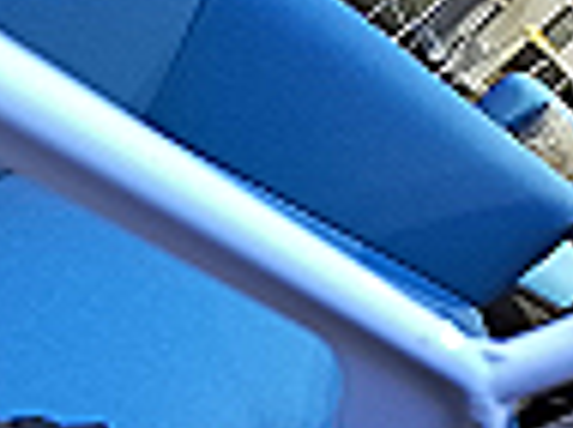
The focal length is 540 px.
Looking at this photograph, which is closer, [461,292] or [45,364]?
[45,364]

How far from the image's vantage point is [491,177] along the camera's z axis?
40.01 inches

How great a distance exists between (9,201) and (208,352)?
0.31 metres

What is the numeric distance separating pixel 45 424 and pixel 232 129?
1.785 feet

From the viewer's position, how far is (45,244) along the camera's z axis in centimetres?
66.6

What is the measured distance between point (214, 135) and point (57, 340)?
446 millimetres

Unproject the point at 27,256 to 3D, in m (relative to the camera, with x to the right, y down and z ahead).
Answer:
(-0.304, 0.050, 0.643)

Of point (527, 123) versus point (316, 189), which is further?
point (527, 123)

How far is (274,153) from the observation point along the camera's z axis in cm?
95.3

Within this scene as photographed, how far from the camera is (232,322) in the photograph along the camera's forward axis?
0.76 metres

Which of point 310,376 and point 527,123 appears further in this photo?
point 527,123

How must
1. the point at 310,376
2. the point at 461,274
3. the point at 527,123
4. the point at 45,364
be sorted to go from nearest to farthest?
the point at 45,364 → the point at 310,376 → the point at 461,274 → the point at 527,123

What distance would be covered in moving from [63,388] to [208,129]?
19.23 inches

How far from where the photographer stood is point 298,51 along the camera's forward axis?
850mm

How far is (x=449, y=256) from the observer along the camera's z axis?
1116 millimetres

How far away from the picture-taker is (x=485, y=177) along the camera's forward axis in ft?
3.33

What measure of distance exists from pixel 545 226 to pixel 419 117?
39.2 cm

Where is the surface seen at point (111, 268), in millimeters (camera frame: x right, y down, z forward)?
(-224, 70, 700)

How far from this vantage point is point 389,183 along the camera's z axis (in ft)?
3.29

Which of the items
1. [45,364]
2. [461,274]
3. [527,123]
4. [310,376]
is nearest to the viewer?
[45,364]

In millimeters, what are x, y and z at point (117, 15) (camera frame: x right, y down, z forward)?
(-197, -233, 637)

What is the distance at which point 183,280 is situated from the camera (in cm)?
75.1

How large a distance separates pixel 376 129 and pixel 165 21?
392 millimetres
